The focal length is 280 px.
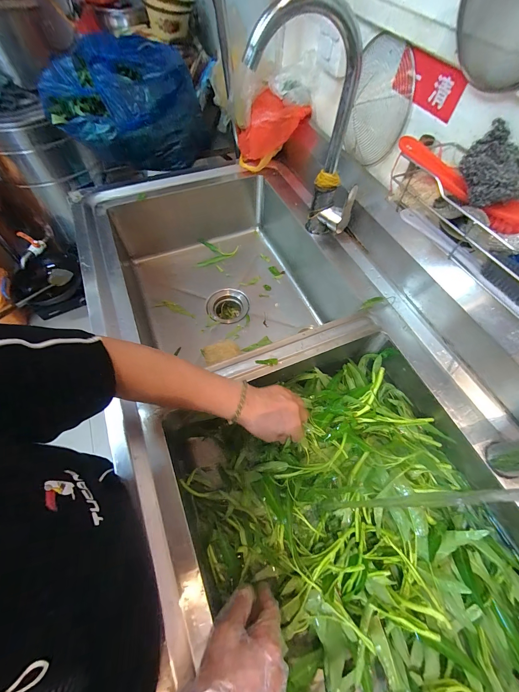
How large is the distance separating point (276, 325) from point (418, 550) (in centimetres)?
50.7

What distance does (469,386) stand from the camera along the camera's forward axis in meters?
0.46

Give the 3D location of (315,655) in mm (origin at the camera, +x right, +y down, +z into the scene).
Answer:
(72, 398, 363)

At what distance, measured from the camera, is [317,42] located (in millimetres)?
586

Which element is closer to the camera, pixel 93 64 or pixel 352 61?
pixel 352 61

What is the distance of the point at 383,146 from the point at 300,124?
247 mm

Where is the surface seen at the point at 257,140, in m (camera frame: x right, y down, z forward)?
(-0.005, -0.517, 0.712)

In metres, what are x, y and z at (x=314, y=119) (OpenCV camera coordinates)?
(0.134, -0.552, 0.687)

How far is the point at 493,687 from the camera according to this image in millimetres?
340

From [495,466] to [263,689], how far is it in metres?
0.38

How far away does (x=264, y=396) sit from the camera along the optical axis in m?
0.41

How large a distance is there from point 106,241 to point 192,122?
0.48 metres

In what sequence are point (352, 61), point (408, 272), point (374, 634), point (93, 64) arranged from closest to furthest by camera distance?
point (374, 634) < point (352, 61) < point (408, 272) < point (93, 64)

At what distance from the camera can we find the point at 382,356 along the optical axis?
1.749 ft

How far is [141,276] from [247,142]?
44.8cm

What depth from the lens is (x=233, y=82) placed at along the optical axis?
65.8cm

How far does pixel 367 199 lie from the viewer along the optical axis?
62.0 cm

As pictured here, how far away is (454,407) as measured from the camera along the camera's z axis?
1.451 ft

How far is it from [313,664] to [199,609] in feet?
0.57

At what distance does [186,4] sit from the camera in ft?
2.87

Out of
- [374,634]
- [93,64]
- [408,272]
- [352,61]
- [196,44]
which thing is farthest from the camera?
[196,44]

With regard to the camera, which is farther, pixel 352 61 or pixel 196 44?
pixel 196 44

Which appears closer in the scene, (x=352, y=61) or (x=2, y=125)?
(x=352, y=61)
